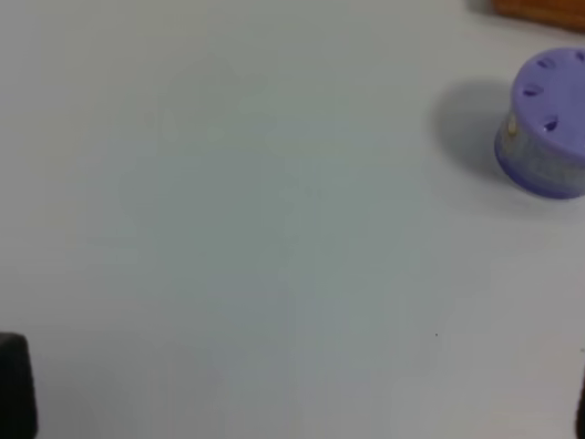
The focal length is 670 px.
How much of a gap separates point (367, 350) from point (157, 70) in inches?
8.79

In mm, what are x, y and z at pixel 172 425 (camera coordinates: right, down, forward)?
(-57, 97, 318)

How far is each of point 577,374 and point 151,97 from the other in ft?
0.95

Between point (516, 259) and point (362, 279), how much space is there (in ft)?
0.29

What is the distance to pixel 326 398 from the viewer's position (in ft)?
1.08

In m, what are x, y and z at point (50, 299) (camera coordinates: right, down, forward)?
(-0.125, 0.041, 0.347)

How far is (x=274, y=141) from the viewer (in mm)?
408

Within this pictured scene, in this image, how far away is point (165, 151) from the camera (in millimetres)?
399

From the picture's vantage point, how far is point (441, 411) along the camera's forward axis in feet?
1.08

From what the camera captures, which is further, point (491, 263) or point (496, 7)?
point (496, 7)

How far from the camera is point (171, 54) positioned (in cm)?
43.9

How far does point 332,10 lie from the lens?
18.47 inches

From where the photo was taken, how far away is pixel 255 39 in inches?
17.76

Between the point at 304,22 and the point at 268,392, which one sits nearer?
the point at 268,392

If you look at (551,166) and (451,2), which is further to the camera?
(451,2)

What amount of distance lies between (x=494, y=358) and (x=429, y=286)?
4.9 cm

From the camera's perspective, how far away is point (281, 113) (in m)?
0.42

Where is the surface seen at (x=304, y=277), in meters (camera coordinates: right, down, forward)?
(0.006, 0.031, 0.361)

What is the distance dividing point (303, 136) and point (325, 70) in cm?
5.7

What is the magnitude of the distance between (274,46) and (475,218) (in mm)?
176

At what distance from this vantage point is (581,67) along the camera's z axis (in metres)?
0.38
